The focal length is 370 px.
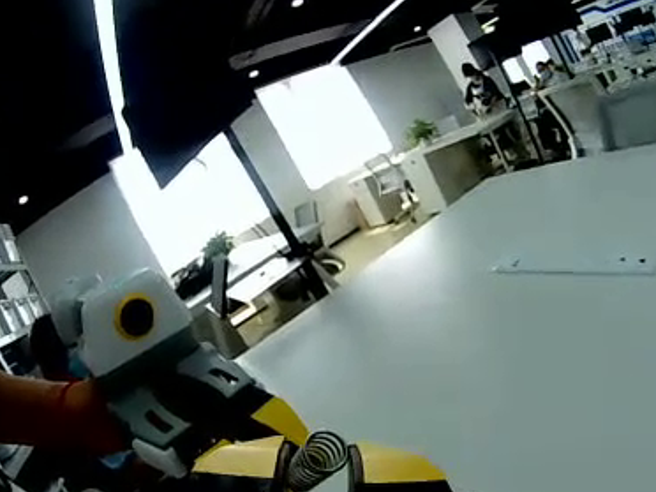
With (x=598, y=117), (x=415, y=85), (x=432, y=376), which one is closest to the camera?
(x=432, y=376)

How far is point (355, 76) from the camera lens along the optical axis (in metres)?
5.17

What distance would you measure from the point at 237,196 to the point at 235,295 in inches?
137.66

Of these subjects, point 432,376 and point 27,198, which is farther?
point 27,198

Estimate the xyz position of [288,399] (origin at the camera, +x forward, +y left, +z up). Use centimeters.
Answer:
(54.5, 6.0, -23.8)

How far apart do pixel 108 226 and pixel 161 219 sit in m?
0.66

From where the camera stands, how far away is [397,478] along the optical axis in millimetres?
82

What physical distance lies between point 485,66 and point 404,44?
237.3 centimetres

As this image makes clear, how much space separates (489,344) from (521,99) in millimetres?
4263

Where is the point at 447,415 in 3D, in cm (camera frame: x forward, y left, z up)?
(35.3, -12.8, -17.6)

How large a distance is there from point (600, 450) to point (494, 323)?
264 millimetres

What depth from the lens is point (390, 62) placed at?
5387mm

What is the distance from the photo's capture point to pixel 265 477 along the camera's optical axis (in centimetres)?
7.9

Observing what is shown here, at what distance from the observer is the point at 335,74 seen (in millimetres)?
5079

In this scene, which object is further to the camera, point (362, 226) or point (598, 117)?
point (362, 226)

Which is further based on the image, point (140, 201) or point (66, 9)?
point (140, 201)

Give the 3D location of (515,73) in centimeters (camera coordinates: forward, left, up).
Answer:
(470.8, -284.5, 261.7)

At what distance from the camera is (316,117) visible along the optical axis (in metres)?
4.94

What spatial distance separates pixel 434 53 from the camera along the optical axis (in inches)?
223.61

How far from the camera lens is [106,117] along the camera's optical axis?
3.20 meters

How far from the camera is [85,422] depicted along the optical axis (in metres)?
0.21

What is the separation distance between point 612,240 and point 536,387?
31.3cm

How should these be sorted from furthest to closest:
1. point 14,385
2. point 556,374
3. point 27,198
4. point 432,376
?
point 27,198 > point 432,376 > point 556,374 > point 14,385
